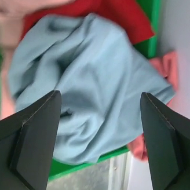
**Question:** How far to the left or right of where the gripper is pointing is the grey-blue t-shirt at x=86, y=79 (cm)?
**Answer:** left 2 cm

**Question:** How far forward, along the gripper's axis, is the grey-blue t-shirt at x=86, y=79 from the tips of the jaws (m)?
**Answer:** 0.09 m

